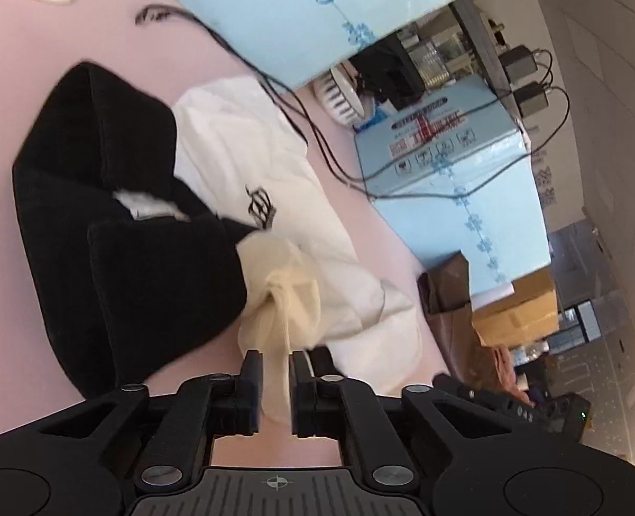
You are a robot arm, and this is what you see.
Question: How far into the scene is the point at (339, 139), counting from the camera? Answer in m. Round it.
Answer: 0.7 m.

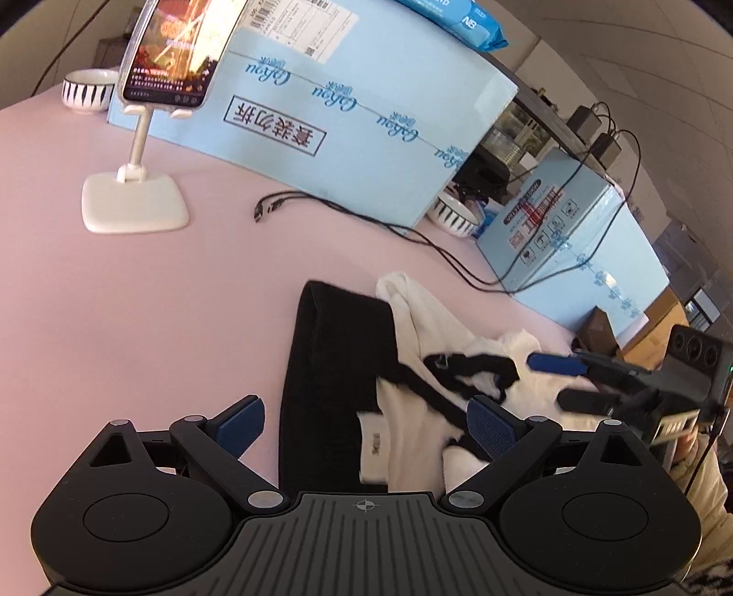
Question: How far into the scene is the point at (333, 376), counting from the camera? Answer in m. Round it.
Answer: 0.2 m.

